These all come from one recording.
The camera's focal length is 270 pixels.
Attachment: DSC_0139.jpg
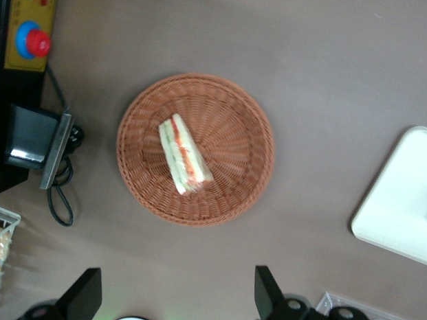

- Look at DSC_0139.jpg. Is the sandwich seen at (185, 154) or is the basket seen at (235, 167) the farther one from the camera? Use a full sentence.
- Of the sandwich seen at (185, 154) and the basket seen at (235, 167), the one farther from the camera is the basket.
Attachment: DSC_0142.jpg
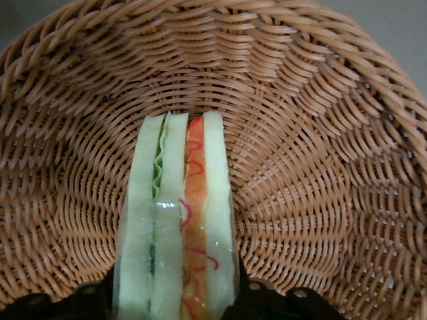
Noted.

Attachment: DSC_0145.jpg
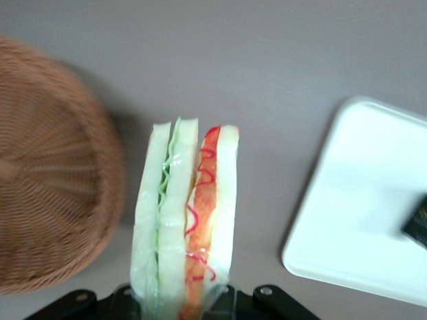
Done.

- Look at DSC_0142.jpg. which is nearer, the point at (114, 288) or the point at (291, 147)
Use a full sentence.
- In the comparison between the point at (114, 288) and the point at (291, 147), the closer to the camera is the point at (114, 288).
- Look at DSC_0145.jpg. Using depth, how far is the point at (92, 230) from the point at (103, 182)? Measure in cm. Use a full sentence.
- The Euclidean distance from the point at (92, 230) to the point at (103, 182) measures 6.0 cm.
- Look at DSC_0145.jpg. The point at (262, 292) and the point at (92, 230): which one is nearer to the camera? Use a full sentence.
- Measured from the camera, the closer of the point at (262, 292) and the point at (92, 230) is the point at (262, 292).
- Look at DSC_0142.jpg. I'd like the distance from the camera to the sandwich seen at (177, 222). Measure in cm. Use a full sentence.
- The sandwich seen at (177, 222) appears at a camera distance of 12.7 cm.
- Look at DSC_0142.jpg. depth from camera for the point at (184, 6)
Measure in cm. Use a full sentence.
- The z-distance from the camera to the point at (184, 6) is 13.3 cm.
